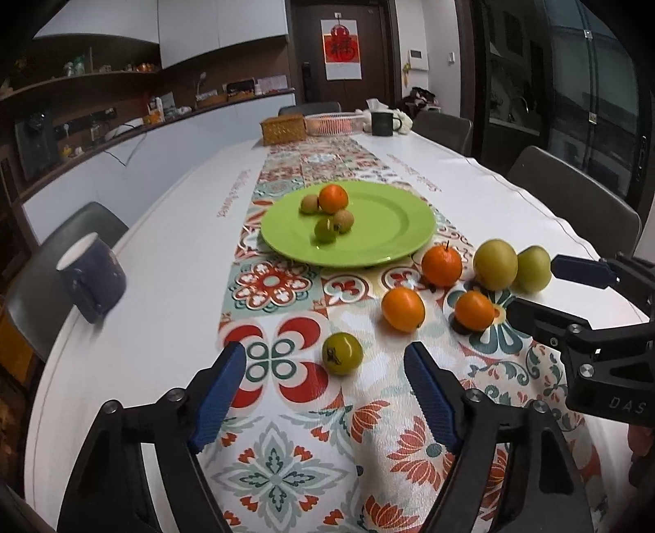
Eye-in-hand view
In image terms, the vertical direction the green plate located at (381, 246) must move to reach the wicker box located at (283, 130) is up.
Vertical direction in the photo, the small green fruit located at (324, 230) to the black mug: up.
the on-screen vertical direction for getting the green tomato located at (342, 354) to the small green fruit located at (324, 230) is up
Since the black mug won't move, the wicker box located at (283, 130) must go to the right in the image to meet it.
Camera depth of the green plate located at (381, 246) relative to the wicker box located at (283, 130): closer.
